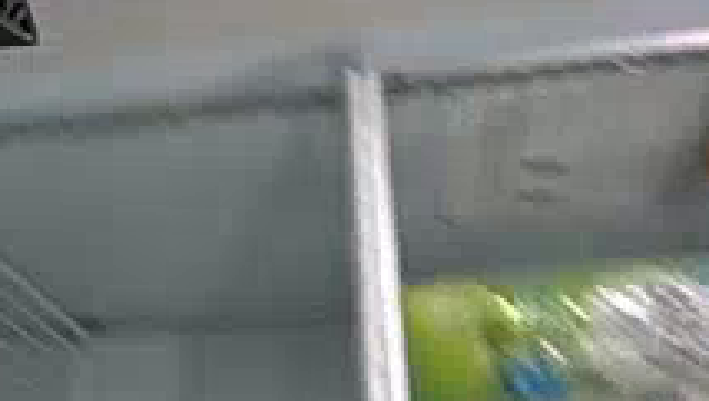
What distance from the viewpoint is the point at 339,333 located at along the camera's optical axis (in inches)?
25.03

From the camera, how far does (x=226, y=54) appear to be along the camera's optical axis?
1.163ft

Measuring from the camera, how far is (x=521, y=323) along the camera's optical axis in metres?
0.28

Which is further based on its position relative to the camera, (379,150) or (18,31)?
(379,150)

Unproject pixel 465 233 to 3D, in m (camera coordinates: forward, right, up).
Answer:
(0.515, 0.077, -0.024)

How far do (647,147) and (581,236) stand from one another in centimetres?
10.6

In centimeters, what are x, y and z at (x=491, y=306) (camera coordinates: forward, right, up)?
(28.8, 5.4, -4.3)

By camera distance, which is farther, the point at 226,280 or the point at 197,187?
the point at 226,280

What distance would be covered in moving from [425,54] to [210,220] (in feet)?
0.65

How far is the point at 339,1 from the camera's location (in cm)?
33.1

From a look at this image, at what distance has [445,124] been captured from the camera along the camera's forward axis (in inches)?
16.04

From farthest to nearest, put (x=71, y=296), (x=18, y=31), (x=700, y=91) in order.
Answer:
(x=71, y=296), (x=700, y=91), (x=18, y=31)

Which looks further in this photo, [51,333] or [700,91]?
[51,333]

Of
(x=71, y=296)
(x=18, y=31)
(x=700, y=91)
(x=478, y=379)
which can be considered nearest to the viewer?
(x=18, y=31)

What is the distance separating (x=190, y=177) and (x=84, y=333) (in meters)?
0.27

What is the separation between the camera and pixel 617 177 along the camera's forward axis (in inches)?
18.23

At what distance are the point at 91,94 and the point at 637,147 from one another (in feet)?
1.02

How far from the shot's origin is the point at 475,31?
351 mm

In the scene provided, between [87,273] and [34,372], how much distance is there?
4.74 inches

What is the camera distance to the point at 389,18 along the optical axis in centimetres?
34.2

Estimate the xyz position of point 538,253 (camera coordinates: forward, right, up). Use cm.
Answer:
(54.6, 13.5, -4.0)

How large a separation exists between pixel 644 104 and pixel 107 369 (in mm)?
489

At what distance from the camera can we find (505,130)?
1.369 ft
